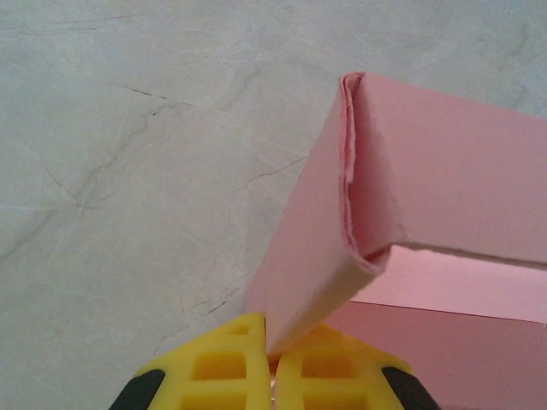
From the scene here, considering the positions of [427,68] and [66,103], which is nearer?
[66,103]

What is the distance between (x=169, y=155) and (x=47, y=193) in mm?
53

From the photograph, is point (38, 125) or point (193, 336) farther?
point (38, 125)

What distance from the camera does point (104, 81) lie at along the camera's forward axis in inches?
6.69

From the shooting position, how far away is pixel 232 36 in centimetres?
20.8

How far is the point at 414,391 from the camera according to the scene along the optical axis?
56mm

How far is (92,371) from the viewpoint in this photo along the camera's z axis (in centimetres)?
11.4

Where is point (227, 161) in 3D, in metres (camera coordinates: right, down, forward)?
(-0.020, -0.022, 0.165)

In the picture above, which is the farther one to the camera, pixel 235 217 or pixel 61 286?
pixel 235 217

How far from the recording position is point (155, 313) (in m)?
0.127

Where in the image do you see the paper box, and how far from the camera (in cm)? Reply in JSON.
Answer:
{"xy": [428, 171], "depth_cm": 4.8}

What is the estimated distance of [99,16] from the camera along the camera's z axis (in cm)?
18.9

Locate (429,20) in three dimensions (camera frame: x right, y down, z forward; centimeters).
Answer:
(13.2, -15.3, 27.3)

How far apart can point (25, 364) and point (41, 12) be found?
0.178 metres

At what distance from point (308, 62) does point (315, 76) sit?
0.012 m

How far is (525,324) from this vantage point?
137mm

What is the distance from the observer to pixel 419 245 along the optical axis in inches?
1.59

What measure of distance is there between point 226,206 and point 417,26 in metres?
0.226
